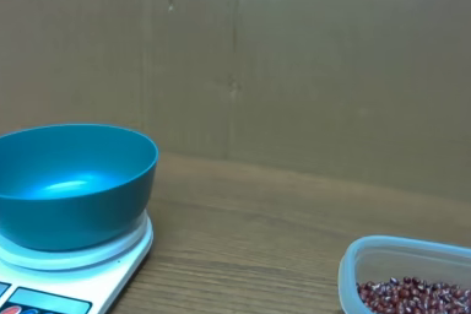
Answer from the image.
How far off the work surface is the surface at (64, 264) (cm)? 3.5 cm
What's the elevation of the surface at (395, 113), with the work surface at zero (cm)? 11.1 cm
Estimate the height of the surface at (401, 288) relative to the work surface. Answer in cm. 4.6 cm
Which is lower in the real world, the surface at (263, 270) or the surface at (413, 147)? The surface at (263, 270)
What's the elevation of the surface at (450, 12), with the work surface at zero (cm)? 24.4 cm
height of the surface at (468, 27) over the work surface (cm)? 22.9 cm
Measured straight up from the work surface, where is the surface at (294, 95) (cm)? 11.7 cm
